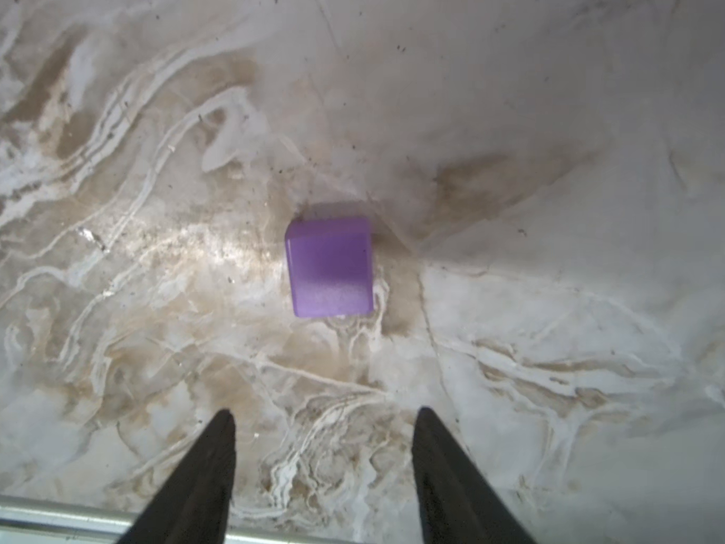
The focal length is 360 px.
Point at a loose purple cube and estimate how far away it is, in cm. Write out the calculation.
Pixel: (328, 266)
Endpoints: (289, 270), (372, 265)
Apparent size = sqrt((372 - 289)**2 + (270 - 265)**2) = 83 px
Real size ~ 2.9 cm
Distance = focal length * real size / apparent size = 360 * 2.9 / 83 = 12.6 cm
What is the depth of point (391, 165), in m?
0.126
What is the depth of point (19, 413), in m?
0.170
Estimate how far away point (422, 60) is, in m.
0.115
